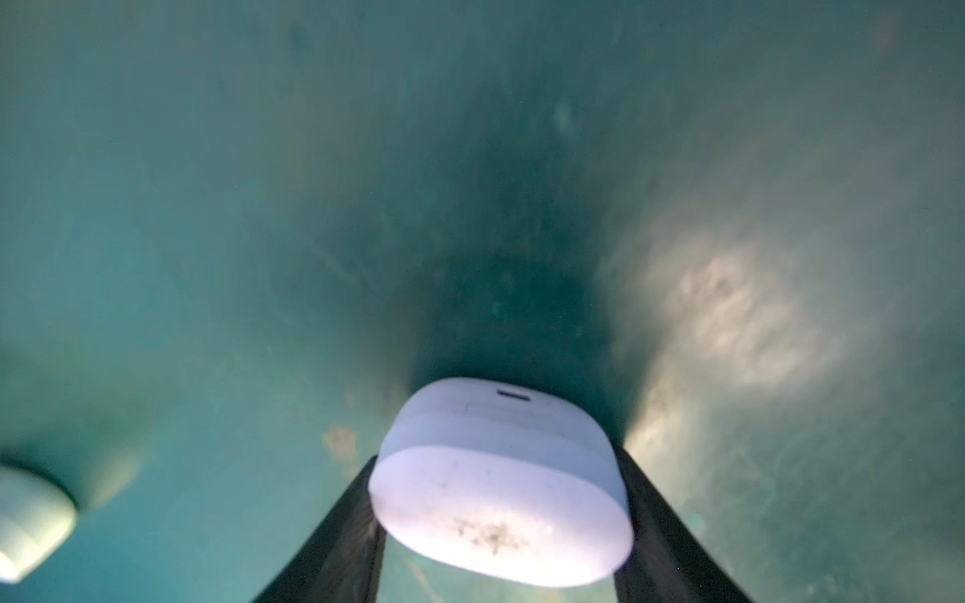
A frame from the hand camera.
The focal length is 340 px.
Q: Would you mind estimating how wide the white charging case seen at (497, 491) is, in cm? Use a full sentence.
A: The white charging case seen at (497, 491) measures 5.2 centimeters across.
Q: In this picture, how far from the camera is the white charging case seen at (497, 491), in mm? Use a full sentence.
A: The distance from the camera to the white charging case seen at (497, 491) is 65 millimeters.
